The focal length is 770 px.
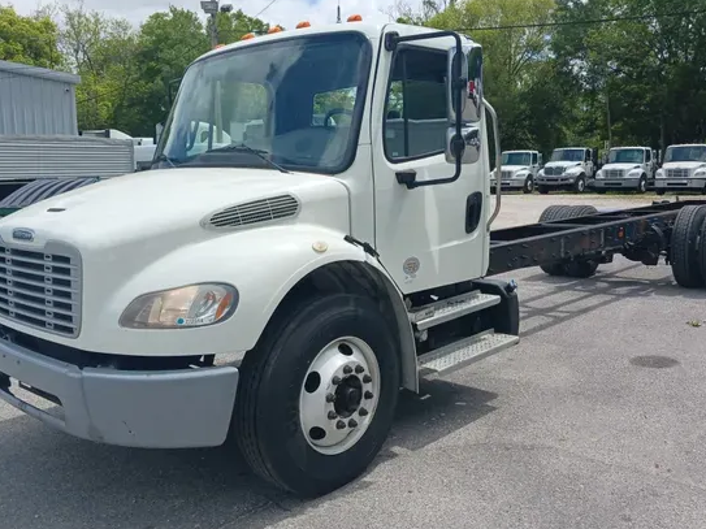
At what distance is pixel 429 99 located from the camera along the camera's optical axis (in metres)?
4.64

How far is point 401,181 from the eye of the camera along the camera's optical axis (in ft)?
14.9

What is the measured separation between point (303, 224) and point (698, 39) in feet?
145

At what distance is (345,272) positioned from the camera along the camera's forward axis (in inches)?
168

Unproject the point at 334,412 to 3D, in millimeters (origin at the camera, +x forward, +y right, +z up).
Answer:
(4023, -93, -770)

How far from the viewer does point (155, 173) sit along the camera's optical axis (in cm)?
473

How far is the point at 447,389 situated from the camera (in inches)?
235

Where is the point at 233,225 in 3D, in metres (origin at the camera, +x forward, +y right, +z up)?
(3.83, -0.59, 0.19)

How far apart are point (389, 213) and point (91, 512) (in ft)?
7.45

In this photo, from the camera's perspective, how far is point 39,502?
13.6 ft

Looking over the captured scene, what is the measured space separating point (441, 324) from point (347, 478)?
1.41 meters

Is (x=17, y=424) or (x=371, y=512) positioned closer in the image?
(x=371, y=512)

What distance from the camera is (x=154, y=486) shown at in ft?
14.1

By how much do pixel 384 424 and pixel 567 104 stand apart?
49.4 metres

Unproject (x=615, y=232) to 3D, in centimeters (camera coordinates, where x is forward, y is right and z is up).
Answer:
(858, 297, 37)

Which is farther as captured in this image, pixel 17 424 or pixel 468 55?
pixel 17 424

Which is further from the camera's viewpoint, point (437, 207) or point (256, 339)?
point (437, 207)

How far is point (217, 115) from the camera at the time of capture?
15.9 feet

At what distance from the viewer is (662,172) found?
96.2ft

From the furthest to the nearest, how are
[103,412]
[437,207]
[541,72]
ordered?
[541,72] → [437,207] → [103,412]

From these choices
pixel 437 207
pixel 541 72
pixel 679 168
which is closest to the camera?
pixel 437 207

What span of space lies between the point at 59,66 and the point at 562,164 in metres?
43.4

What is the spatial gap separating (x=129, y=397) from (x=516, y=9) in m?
50.3
